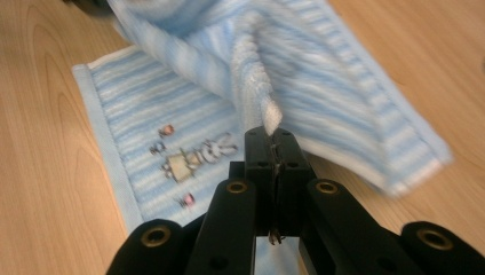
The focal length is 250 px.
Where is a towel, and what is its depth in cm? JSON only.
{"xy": [319, 69], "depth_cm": 22.7}
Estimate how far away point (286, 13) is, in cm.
24.7
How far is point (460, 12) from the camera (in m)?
0.270
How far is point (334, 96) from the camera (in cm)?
21.8
